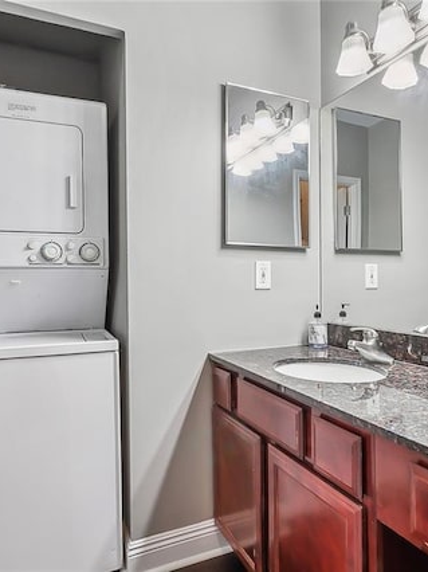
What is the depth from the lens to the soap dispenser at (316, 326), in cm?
193.7
